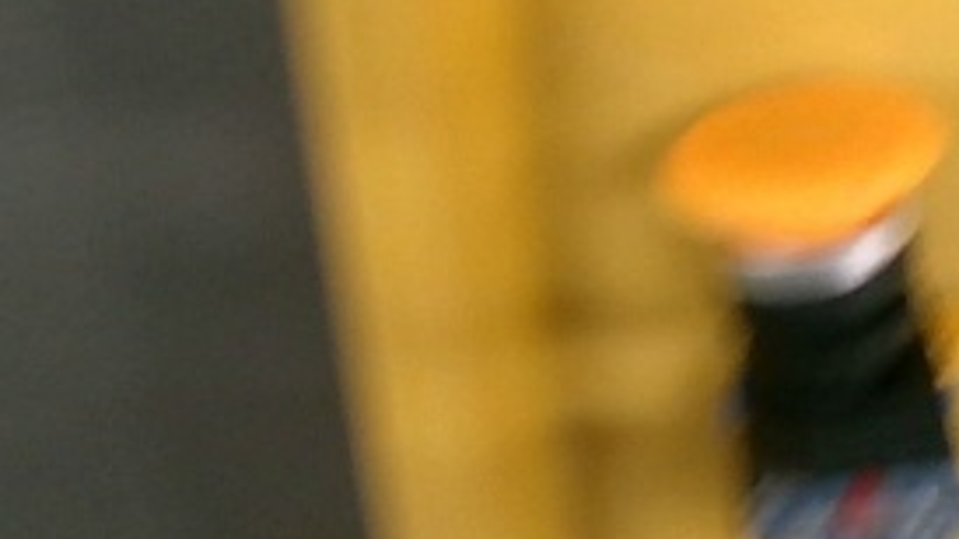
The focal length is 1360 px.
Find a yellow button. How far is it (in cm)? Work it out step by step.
Pixel: (789, 166)
Endpoints: (658, 180), (940, 151)
Apparent size = √((940 - 658)² + (180 - 151)²) = 283 px
Actual size ≈ 4.0 cm
Depth = focal length × actual size / apparent size = 1360 × 4.0 / 283 = 19.2 cm
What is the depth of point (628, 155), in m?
0.21
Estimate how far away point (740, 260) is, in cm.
19.1
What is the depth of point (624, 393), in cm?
23.2
